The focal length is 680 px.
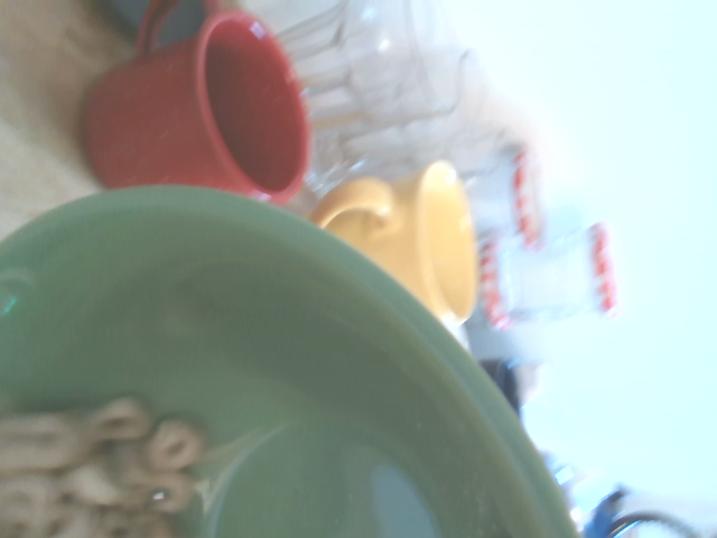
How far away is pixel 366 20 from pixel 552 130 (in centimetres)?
16.5

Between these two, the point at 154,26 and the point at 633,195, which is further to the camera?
the point at 633,195

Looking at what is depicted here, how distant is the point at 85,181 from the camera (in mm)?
312

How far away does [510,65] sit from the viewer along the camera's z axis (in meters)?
0.492

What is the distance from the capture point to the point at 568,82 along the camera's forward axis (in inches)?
19.45

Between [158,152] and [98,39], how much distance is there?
0.082 m

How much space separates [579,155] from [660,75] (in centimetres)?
8.1

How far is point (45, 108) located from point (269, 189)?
104mm

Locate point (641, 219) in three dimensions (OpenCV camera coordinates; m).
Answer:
(0.232, -0.036, 0.565)

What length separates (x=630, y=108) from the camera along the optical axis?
1.637 feet

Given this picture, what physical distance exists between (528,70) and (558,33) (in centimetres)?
3.2

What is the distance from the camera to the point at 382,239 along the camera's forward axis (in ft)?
1.280

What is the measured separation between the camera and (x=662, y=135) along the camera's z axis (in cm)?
50.9

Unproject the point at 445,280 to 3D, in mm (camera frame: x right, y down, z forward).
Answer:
(56, 12, 448)

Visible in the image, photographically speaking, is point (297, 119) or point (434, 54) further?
point (434, 54)

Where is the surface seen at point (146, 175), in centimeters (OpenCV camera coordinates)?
(-9.3, -3.8, 29.8)

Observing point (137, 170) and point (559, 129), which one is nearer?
point (137, 170)

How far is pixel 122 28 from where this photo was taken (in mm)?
345

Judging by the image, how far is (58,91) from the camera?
30.5cm

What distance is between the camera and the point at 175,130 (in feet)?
0.926

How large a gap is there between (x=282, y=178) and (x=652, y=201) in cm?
34.4
